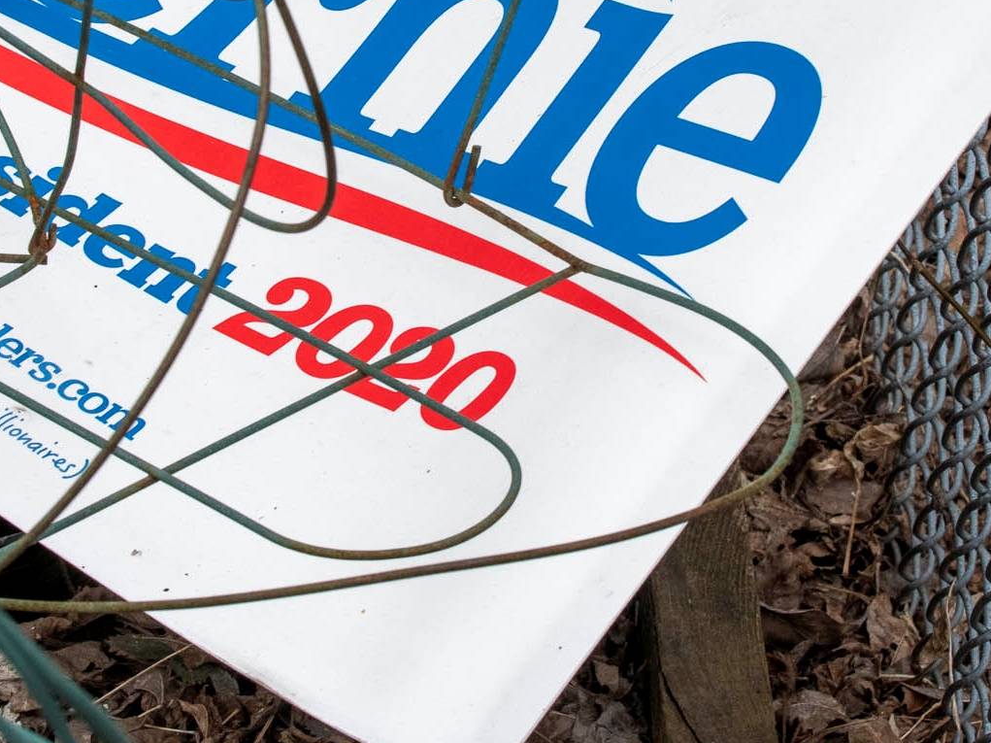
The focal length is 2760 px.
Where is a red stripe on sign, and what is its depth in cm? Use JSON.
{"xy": [234, 154], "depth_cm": 120.0}
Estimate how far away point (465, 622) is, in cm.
103.6
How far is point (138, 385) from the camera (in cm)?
112.8
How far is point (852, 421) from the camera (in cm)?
132.8
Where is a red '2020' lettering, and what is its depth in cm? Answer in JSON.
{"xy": [368, 349], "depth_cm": 111.5}
